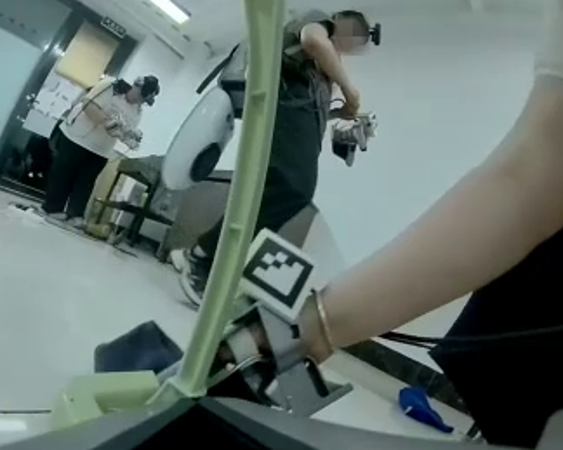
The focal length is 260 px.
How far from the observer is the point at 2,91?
5.646ft

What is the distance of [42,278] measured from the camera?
0.385m

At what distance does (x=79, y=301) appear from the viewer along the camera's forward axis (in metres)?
0.387

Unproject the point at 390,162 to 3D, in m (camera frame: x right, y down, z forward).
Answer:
(0.682, -0.393, 1.718)

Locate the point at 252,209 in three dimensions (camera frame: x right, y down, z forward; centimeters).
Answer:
(-1.3, -0.8, 12.7)

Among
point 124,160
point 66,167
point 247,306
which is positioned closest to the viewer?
point 247,306

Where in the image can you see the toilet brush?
(249, 94)

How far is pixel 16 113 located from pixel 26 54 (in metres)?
0.735

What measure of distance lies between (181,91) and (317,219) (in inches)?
105.71

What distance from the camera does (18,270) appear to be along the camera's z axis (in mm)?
356

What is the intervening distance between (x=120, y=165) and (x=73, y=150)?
0.969 meters

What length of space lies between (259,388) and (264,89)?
0.691 ft

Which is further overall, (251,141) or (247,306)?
(247,306)

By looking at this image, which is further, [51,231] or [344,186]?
[344,186]

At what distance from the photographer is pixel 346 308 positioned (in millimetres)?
229

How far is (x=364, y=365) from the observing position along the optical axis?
3.852ft

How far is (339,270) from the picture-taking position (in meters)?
1.596

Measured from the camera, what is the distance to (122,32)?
271.1cm
